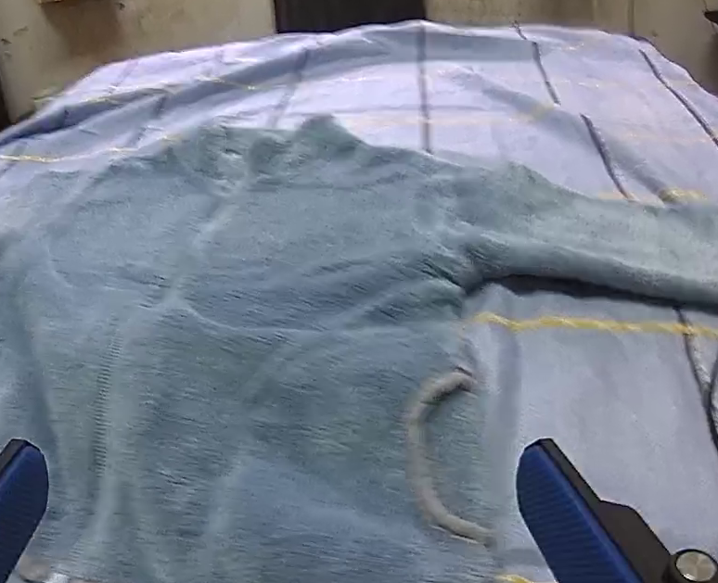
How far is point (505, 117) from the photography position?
1.841 ft

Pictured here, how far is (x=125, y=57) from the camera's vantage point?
5.324 ft

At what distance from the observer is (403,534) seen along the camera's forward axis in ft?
0.641

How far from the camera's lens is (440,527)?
0.198 m

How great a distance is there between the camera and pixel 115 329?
0.291 m

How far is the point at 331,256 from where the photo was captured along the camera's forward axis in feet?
1.194

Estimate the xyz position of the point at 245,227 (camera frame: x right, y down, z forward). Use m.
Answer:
(-0.083, -0.047, 0.413)

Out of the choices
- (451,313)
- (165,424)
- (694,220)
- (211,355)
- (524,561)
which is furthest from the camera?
(694,220)

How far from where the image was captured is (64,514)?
218mm

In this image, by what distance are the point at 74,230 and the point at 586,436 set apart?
39.9cm

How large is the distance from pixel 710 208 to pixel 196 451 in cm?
40.2

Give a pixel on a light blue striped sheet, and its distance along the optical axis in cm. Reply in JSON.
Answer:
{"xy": [612, 124], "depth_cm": 53.3}

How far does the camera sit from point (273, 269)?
0.364 meters

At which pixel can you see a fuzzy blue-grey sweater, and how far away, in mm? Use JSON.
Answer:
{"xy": [211, 328], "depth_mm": 291}

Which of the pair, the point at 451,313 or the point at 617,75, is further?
the point at 617,75

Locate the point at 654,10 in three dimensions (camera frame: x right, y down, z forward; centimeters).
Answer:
(89.9, -80.8, 137.7)

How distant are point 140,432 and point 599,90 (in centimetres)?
62.5

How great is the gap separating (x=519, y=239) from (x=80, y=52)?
5.843ft

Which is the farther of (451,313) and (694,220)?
(694,220)
